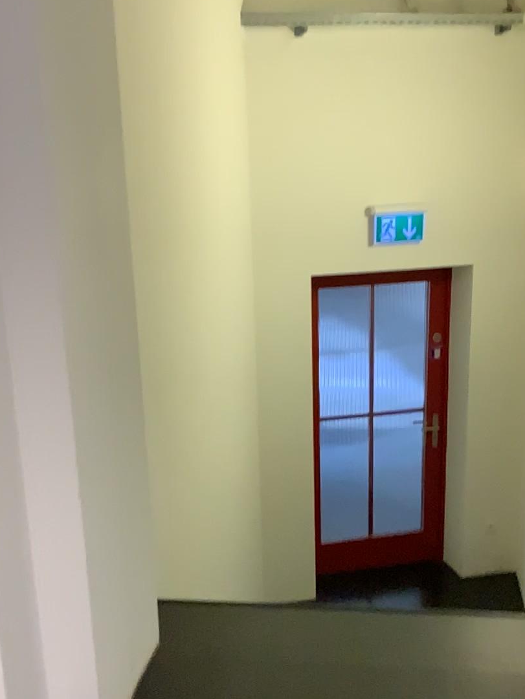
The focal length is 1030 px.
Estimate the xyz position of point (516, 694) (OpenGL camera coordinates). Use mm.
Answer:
(691, -937, -2720)

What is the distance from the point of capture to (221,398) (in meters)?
4.20

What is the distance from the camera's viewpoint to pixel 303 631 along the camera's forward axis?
3.15m

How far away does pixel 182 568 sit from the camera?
4127 mm

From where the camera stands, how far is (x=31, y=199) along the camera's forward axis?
2.30 m

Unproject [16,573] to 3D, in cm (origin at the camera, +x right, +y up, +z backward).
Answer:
(-56, -51, -234)

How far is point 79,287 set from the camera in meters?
2.43

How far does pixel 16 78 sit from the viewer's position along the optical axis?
7.29ft

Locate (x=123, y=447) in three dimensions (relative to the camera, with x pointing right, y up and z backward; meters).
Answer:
(-0.36, -0.25, -2.66)

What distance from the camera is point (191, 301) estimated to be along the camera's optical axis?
4.17 metres

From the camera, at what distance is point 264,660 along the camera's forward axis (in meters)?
2.96

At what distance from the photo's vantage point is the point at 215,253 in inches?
167
